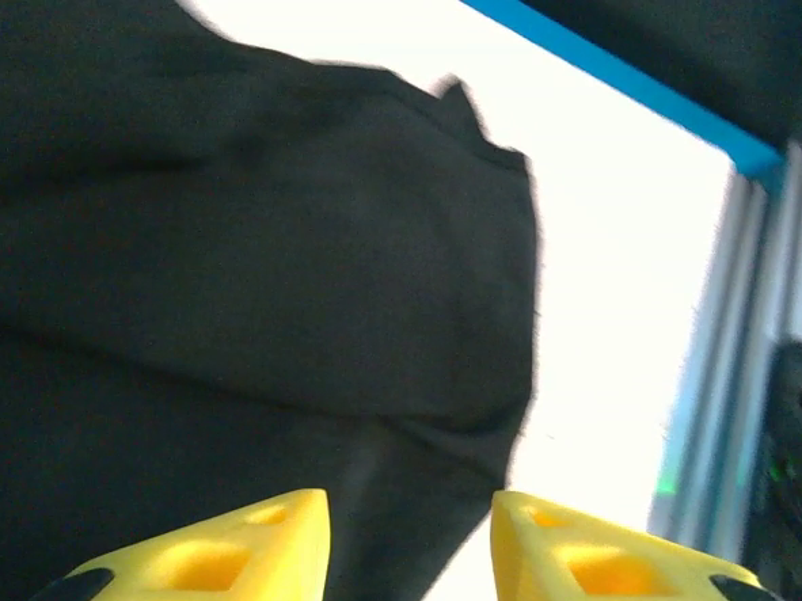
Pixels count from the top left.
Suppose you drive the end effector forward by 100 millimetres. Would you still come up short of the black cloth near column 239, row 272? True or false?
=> True
